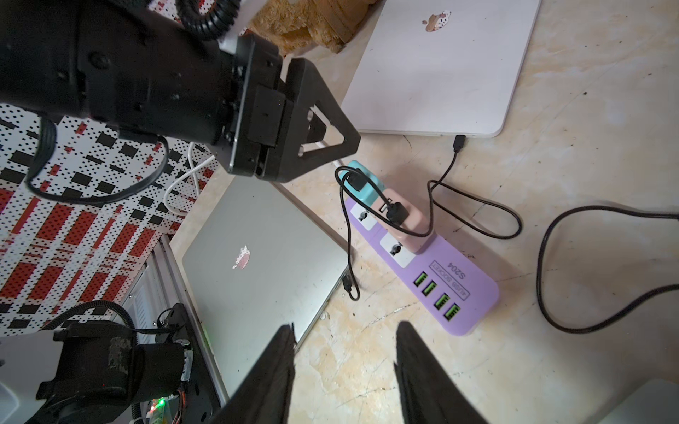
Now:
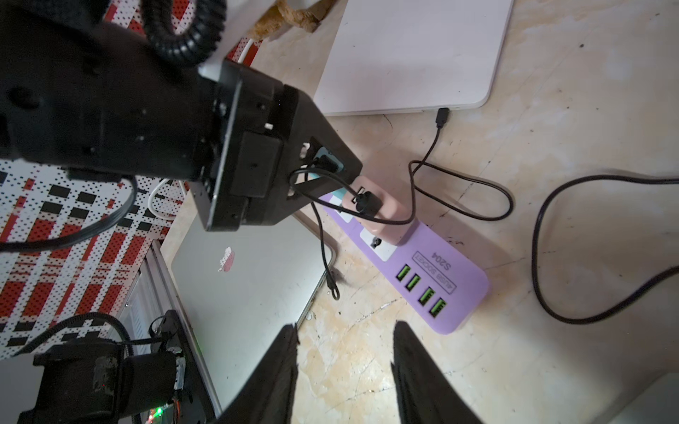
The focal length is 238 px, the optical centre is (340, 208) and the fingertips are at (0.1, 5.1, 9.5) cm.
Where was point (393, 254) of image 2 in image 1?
[411, 262]
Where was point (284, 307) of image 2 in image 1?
[299, 306]
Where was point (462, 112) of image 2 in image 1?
[478, 140]
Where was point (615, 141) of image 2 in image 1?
[612, 178]
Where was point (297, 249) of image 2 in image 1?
[316, 251]
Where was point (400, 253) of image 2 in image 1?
[418, 261]
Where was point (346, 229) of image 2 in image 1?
[366, 236]
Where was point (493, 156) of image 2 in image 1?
[504, 182]
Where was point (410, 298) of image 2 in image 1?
[427, 302]
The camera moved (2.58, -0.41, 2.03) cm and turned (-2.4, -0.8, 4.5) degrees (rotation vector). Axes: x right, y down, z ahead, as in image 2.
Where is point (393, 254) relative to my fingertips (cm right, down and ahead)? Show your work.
Match in image 1: (411, 262)
Lens distortion: small
Corrected for the turn = (411, 262) rotated by (2.4, 0.8, -4.5) degrees = (418, 246)
Parallax in x = 418 - 393 = 25 px
Pixels from centre = 418 - 340 = 78 px
Depth = (focal length × move right - pixels from centre × move ahead) / parallax = (238 × 2.58 - 78 × 2.03) / 25 = (614.04 - 158.34) / 25 = 455.7 / 25 = 18.2 cm
Right of the camera ≈ 4.0 cm
Down from the camera ≈ 3.3 cm
Offset = (right, down, depth) - fingertips = (4.0, 3.3, 18.2) - (0.1, 5.1, 9.5) = (3.9, -1.8, 8.7) cm
Would closing now pinch that exact spot? no
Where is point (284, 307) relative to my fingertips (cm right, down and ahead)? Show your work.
Match in image 1: (299, 306)
Lens distortion: small
Corrected for the turn = (299, 306) rotated by (2.4, 0.8, -4.5) degrees = (310, 297)
Parallax in x = 310 - 284 = 26 px
Pixels from centre = 310 - 340 = -30 px
Depth = (focal length × move right - pixels from centre × move ahead) / parallax = (238 × 2.58 - (-30) × 2.03) / 26 = (614.04 - (-60.9)) / 26 = 674.94 / 26 = 26.0 cm
Right of the camera ≈ -6.1 cm
Down from the camera ≈ 10.1 cm
Offset = (right, down, depth) - fingertips = (-6.1, 10.1, 26.0) - (0.1, 5.1, 9.5) = (-6.2, 5.0, 16.5) cm
Would closing now pinch that exact spot? no
